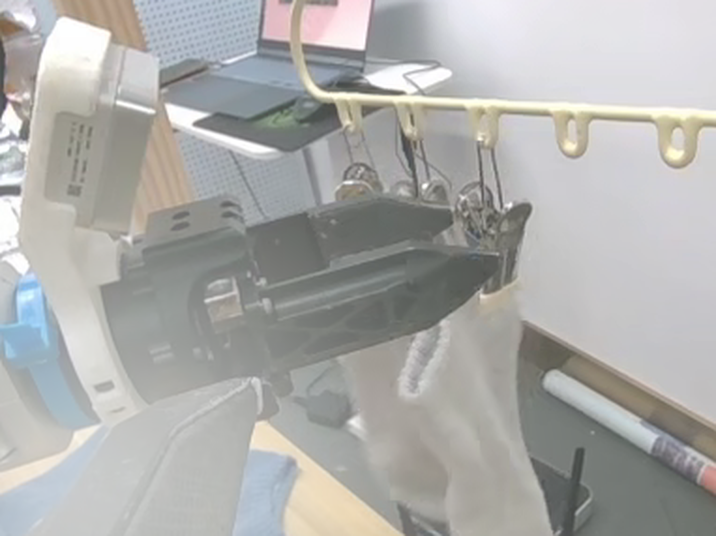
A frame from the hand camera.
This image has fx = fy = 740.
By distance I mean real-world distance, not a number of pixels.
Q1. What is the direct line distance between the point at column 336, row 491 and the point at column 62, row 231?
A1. 33 centimeters

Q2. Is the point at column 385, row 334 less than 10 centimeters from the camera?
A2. no

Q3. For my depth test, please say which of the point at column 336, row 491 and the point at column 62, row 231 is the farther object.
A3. the point at column 336, row 491

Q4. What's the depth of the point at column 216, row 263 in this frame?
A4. 21 centimeters

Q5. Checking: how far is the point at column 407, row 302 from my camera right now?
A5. 21 centimeters

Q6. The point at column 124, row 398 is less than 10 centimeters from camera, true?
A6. no

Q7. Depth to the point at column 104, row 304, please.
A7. 21 centimeters

